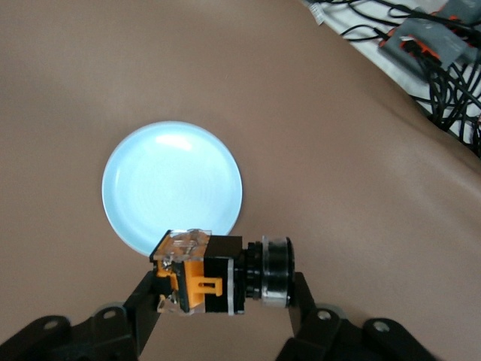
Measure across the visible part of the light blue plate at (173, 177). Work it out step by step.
True size: about 18.5 cm
Edges: (103, 202), (237, 166)
Size in pixels = sqrt((237 - 103)^2 + (202 - 166)^2) = 139 px
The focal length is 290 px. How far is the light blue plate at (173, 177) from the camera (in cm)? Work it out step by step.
Distance from the camera = focal length * true size / size in pixels = 290 * 18.5 / 139 = 38.6 cm
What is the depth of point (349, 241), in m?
0.446
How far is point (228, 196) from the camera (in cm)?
41.1
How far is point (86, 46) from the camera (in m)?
0.382
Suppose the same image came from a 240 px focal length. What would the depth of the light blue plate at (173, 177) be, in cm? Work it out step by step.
Distance from the camera = focal length * true size / size in pixels = 240 * 18.5 / 139 = 31.9 cm
